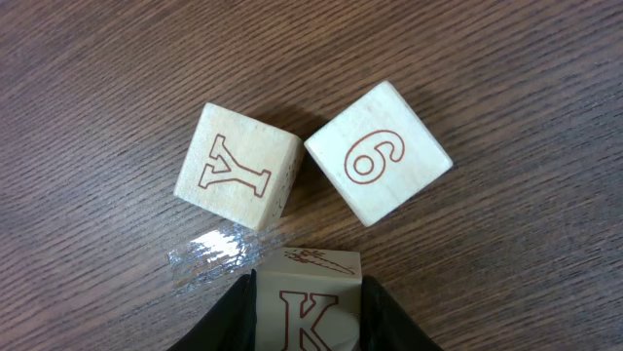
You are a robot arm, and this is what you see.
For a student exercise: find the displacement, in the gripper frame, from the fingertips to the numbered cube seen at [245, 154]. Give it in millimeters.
18 left; 38 up; 14 forward

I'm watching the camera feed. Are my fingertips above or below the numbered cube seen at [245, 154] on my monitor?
below

